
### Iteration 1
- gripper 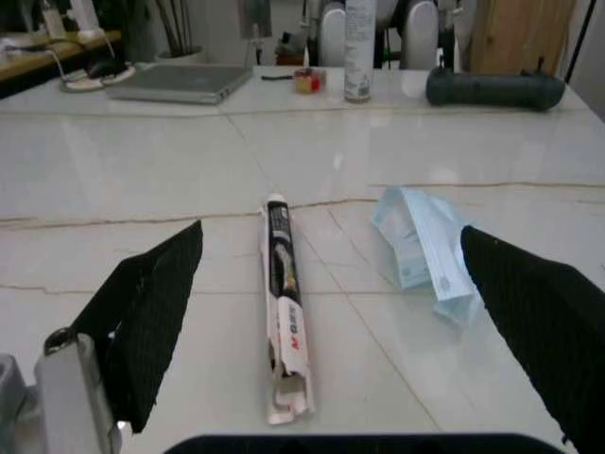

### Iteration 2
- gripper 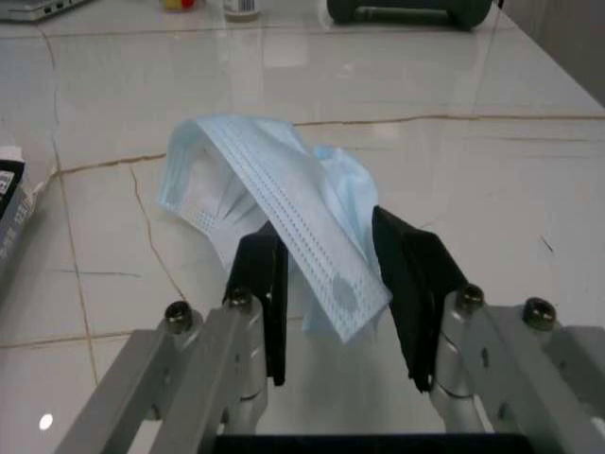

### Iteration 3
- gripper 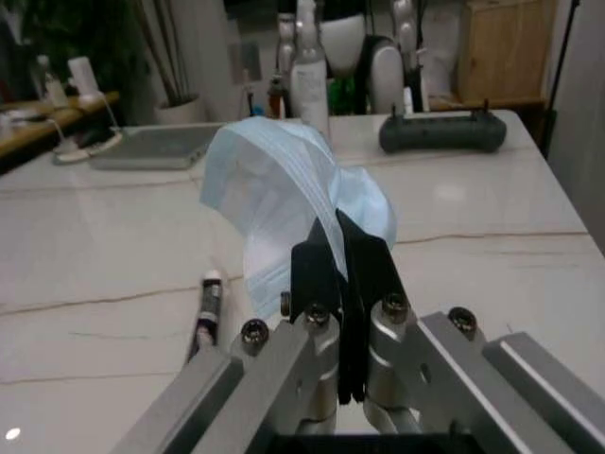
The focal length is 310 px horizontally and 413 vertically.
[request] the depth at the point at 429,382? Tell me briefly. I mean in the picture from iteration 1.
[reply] Looks like 22.3 centimeters.
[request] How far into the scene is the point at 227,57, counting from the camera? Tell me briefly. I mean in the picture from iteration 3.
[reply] 263.7 centimeters from the camera.
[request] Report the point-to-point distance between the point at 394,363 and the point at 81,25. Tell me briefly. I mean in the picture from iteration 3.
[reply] About 305.6 centimeters, straight-line.
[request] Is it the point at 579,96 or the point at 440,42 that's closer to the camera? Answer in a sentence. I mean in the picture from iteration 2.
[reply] The point at 579,96 is the nearer one.
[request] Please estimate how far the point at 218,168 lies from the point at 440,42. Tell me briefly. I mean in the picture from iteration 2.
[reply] Best guess: 34.5 centimeters.
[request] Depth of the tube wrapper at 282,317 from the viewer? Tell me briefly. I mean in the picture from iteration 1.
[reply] Around 23.4 centimeters.
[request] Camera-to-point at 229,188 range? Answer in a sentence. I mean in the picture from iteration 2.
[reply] That's 17.3 centimeters.
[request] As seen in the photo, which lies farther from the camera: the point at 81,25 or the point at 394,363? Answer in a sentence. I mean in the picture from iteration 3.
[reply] The point at 81,25 is deeper.
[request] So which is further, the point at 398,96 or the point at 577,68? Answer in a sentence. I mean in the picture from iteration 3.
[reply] It's the point at 577,68.
